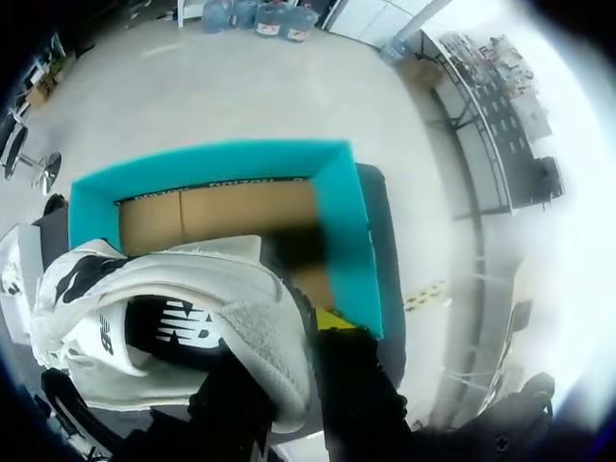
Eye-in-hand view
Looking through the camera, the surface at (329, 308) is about 15 in away.
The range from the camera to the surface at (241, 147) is 9 in.
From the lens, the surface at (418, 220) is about 61 in away.
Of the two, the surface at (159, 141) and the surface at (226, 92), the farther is the surface at (226, 92).
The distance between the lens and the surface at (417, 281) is 59 in.
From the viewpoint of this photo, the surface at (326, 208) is 14 in away.
